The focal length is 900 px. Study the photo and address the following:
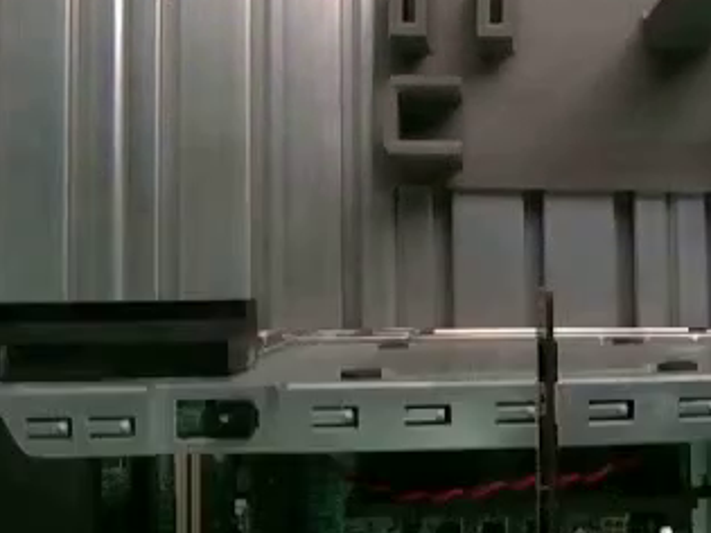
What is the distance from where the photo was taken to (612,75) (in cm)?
37.2

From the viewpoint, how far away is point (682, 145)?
1.208 feet

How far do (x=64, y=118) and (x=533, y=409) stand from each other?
0.912 feet

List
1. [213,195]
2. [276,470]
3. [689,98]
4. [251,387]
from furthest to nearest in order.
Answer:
1. [213,195]
2. [689,98]
3. [276,470]
4. [251,387]

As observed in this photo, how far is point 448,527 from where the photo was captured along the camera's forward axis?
14.59 inches

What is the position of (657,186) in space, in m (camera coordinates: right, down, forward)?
(0.130, -0.034, 0.370)

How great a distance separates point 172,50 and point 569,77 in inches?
6.85

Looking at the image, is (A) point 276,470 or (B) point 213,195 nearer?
(A) point 276,470

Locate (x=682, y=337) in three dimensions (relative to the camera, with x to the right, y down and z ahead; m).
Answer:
(0.132, 0.029, 0.347)

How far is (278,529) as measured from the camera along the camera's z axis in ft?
1.10

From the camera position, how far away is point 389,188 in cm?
39.1

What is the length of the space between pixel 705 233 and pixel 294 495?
203 mm

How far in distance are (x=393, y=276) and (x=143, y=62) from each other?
0.14 meters

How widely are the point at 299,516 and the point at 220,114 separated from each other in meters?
0.17

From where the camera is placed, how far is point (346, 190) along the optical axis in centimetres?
39.3

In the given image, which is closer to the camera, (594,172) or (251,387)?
(251,387)

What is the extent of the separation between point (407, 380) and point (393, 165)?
0.18 meters

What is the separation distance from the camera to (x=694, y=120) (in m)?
0.37

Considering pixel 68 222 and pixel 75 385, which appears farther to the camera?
pixel 68 222

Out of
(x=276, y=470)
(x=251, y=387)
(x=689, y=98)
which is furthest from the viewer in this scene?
(x=689, y=98)

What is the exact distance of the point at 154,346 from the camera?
0.25 meters

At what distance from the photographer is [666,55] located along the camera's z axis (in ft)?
1.21

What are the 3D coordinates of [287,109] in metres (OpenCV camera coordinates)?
(-0.028, -0.069, 0.397)
